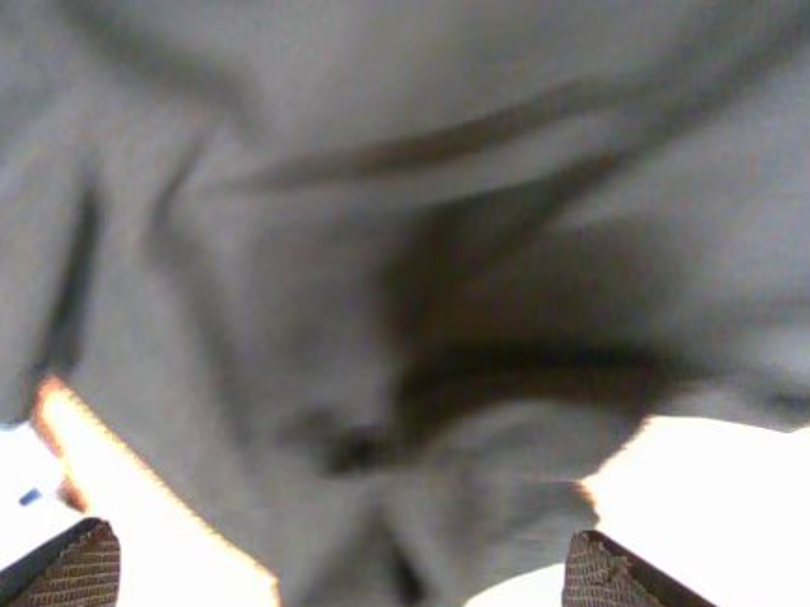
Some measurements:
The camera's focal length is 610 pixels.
the shirt at <363, 281> less than 0.3 metres from the end effector fingertips
Return JSON.
Answer: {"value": true}
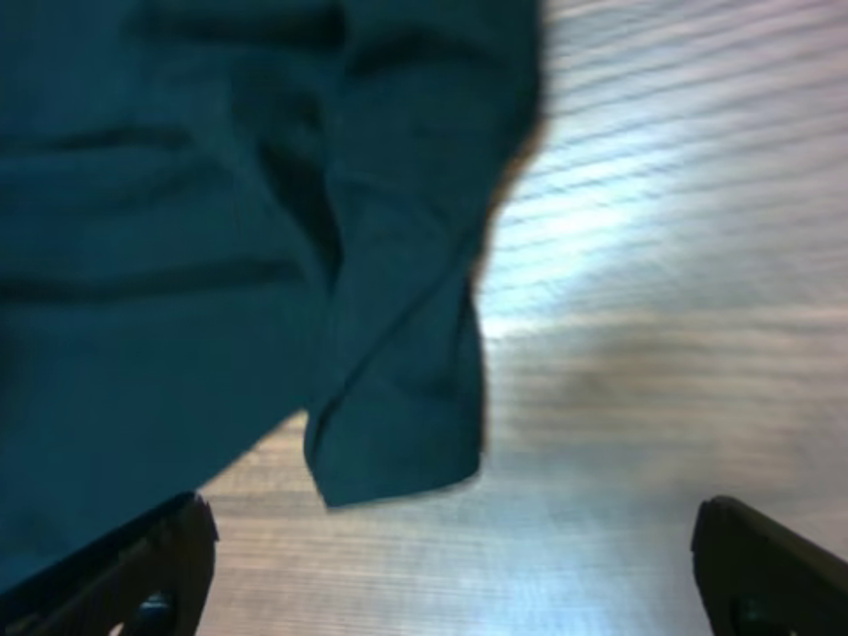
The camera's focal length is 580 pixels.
the black sleeve at <405, 354> less than 0.09 metres from the end effector fingertips
Return JSON.
Answer: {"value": false}
